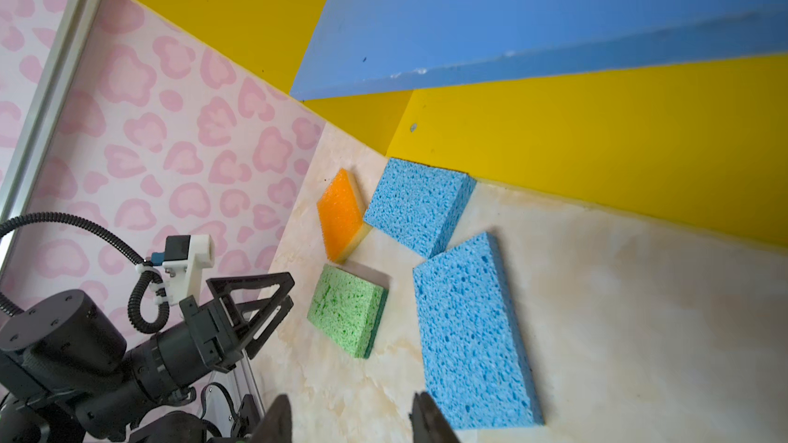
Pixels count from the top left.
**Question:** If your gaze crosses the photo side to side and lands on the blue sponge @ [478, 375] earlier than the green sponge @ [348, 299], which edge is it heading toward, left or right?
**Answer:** Left

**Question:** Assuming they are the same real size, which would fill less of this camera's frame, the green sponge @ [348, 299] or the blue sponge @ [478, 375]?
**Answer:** The green sponge

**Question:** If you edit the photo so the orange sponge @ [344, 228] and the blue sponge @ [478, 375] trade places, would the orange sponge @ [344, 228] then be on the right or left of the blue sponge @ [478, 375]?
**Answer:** Right

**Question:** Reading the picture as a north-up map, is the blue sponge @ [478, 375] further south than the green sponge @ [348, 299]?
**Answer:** Yes

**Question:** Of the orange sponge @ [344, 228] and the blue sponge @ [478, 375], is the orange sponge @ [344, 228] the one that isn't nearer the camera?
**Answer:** Yes

